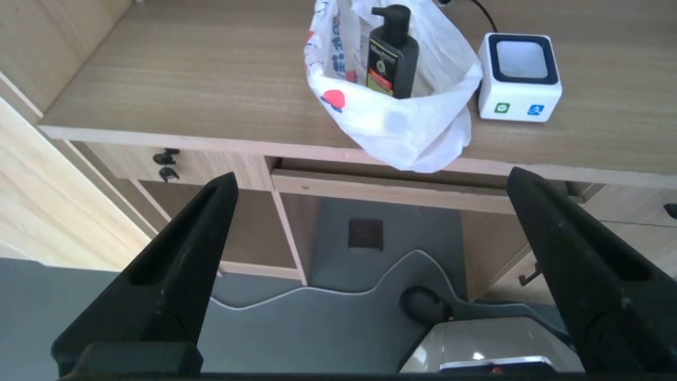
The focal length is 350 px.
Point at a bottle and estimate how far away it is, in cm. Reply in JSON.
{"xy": [394, 46], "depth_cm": 42.5}
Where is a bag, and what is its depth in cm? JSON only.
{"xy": [409, 131], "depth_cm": 39.4}
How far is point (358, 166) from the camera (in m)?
0.560
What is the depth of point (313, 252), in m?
1.134
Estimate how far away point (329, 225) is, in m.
1.185
